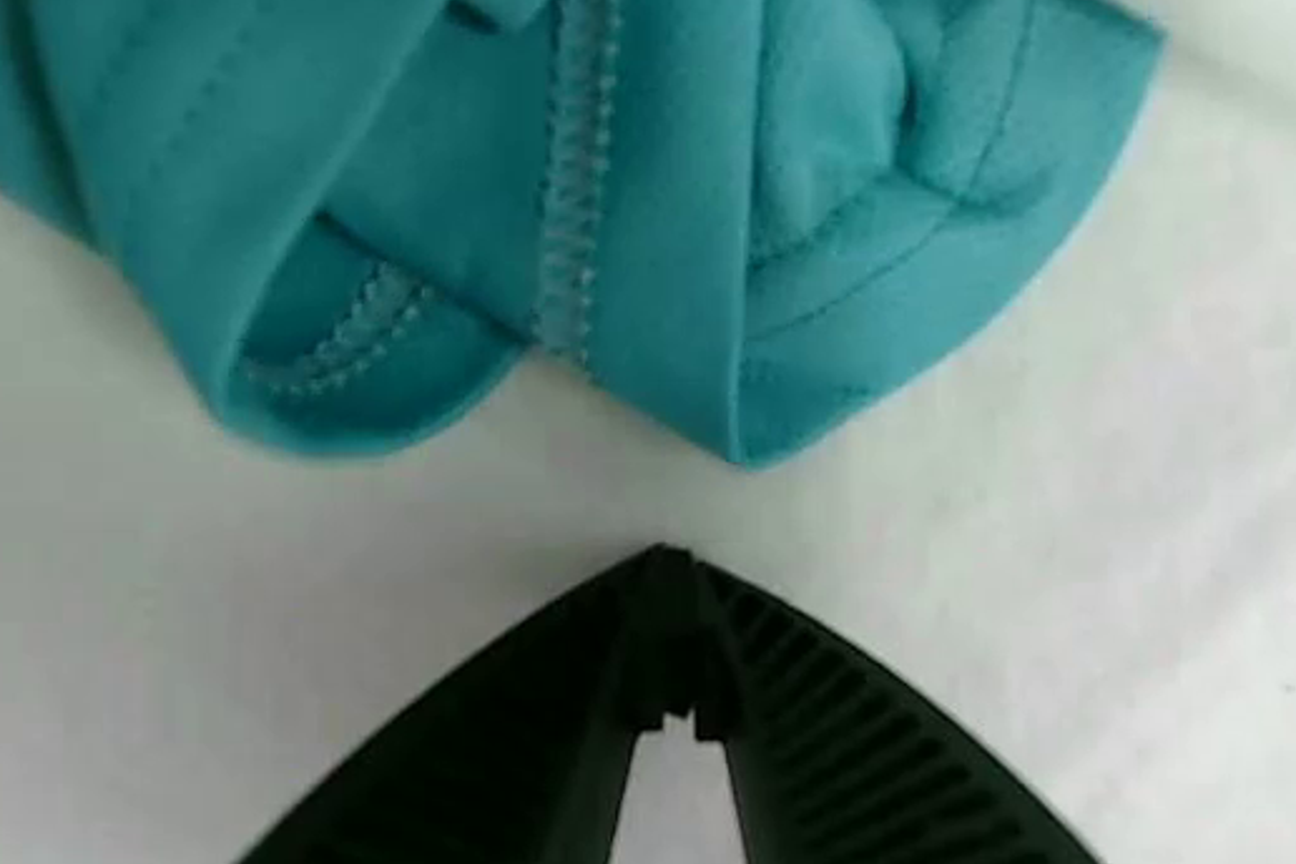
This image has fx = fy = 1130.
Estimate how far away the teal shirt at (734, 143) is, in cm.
9.7
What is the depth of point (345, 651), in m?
0.121
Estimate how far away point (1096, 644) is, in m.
0.116
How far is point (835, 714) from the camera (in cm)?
9.9
